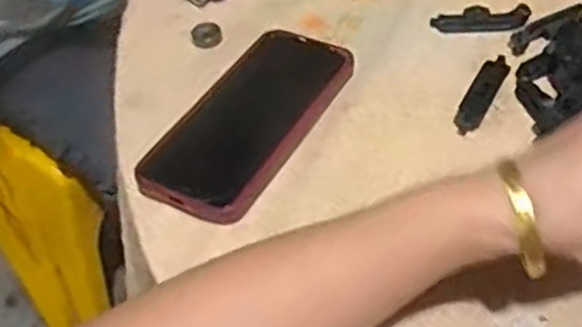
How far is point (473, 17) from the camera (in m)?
0.572
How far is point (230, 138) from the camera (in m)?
0.488
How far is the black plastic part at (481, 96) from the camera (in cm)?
51.8
